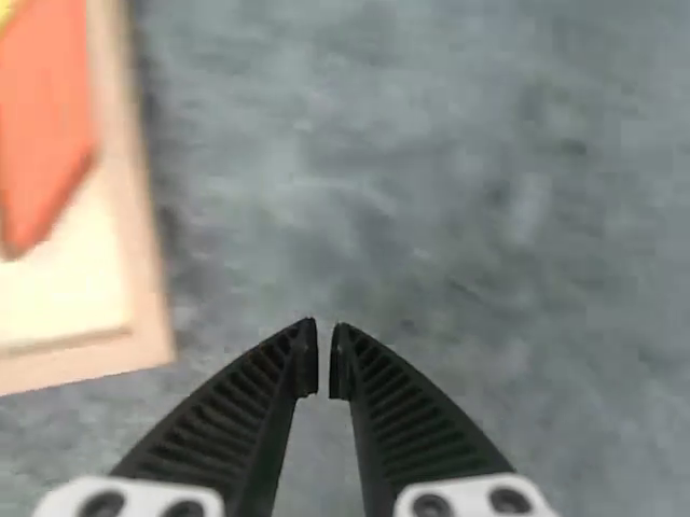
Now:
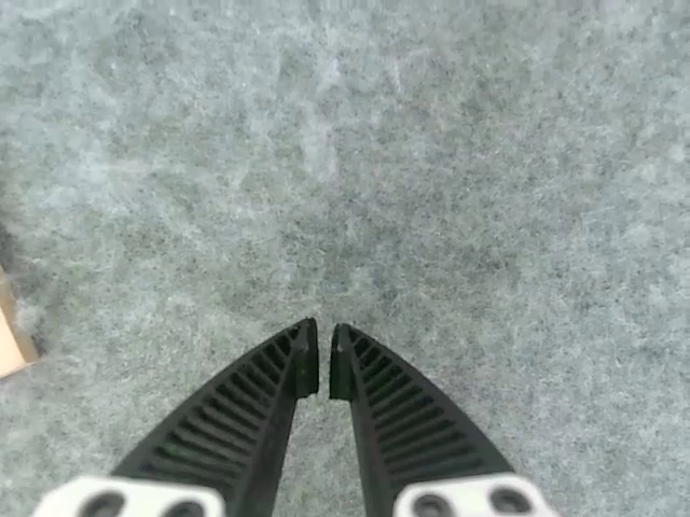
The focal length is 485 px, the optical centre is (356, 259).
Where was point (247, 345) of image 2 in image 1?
hidden
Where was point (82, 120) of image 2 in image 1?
[275, 111]
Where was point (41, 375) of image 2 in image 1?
[177, 368]
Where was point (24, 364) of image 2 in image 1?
[169, 360]
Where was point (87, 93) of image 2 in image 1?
[287, 82]
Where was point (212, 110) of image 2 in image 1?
[414, 133]
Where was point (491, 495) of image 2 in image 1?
on the gripper
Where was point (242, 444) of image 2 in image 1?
on the gripper
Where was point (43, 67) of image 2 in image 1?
[245, 40]
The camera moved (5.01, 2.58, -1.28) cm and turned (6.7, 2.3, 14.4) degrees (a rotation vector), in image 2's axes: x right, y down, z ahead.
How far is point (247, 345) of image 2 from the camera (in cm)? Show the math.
In image 1: hidden, so can't triangulate
Estimated depth ≈ 15.6 cm
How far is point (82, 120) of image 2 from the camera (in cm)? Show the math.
In image 1: (275, 111)
Lens distortion: small
Corrected for the turn = (275, 111) rotated by (-6.7, -2.3, -14.4) degrees = (231, 196)
Shift in x = 231 − 82 = 149 px
Pixels from centre = 231 − 356 = -125 px
Depth = (focal length × move right − pixels from centre × move ahead) / shift = (485 × 5.01 − (-125) × (-1.28)) / 149 = (2429.85 − 160) / 149 = 2269.85 / 149 = 15.2 cm
